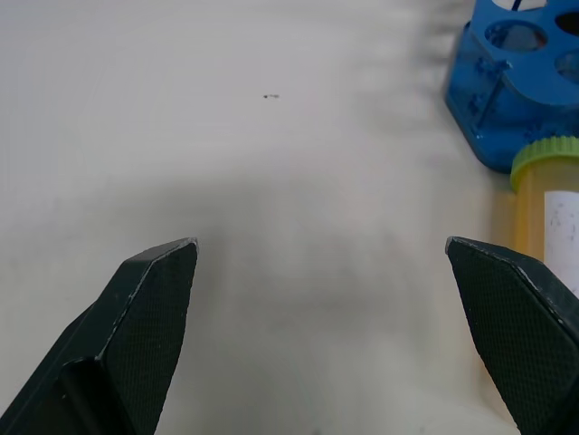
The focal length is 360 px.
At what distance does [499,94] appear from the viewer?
17.0 cm

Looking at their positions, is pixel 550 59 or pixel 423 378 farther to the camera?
pixel 550 59

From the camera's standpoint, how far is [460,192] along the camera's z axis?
0.176m

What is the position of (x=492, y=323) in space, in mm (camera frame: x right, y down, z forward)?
(45, 23, 79)

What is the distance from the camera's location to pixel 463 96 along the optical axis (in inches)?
7.67

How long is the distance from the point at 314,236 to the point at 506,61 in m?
0.122

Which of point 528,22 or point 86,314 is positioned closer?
point 86,314

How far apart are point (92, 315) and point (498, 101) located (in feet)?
0.621

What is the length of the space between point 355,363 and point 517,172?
11.4cm

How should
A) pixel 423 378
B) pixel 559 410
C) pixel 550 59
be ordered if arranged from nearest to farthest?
pixel 559 410 → pixel 423 378 → pixel 550 59

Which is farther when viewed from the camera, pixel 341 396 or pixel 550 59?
pixel 550 59

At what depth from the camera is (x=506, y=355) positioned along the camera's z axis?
74 millimetres

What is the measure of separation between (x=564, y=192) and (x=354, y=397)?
11.8 centimetres

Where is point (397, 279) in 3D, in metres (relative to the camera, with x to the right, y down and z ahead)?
(0.044, 0.025, 0.148)

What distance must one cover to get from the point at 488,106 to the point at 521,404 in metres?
0.153

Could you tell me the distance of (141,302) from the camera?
6.8cm

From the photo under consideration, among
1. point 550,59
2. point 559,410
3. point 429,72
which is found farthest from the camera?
point 429,72

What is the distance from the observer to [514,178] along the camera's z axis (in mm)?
165

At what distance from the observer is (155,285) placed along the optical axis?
7.4 cm

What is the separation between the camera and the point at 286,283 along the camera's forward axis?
0.149 meters

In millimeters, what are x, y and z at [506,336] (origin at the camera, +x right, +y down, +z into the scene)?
(45, 24, 74)

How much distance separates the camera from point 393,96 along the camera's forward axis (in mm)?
217
